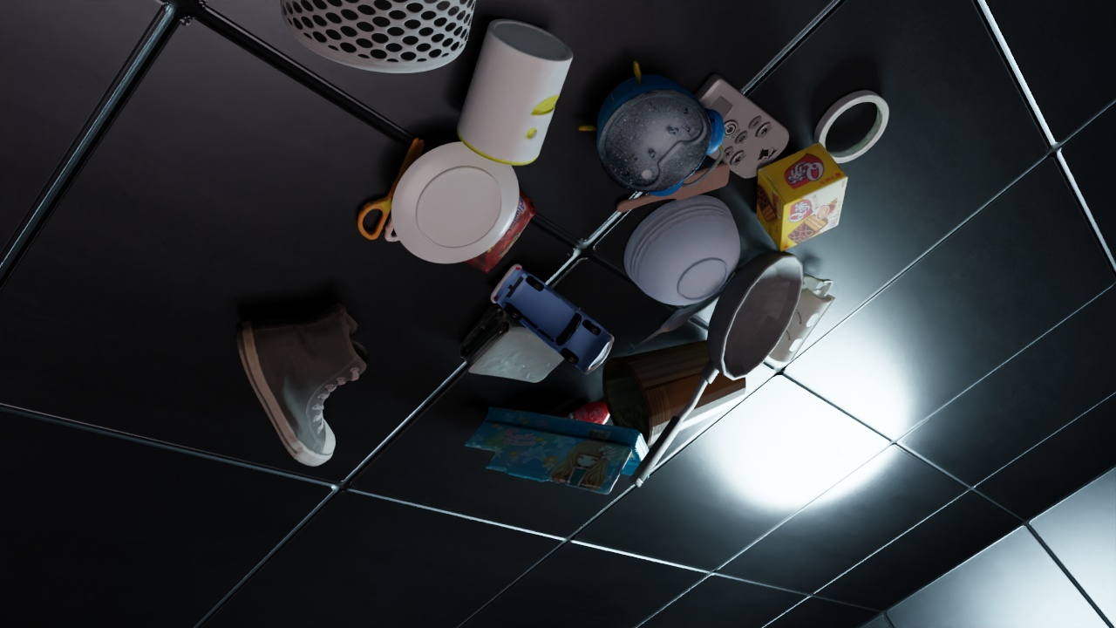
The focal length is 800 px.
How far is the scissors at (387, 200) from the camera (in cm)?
81.7
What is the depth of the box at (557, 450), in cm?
106.7
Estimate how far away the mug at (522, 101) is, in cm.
73.9
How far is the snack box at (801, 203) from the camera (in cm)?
96.8
